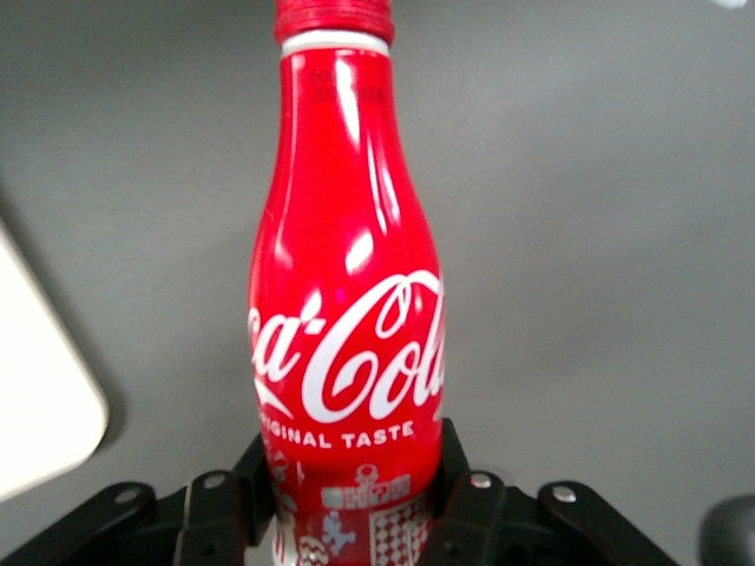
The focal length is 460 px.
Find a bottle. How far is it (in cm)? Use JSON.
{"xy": [347, 315], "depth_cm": 10.2}
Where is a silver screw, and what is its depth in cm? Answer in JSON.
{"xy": [564, 494], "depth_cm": 9.9}
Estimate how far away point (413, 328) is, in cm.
10.9
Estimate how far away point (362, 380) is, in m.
0.106
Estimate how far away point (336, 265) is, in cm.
10.2
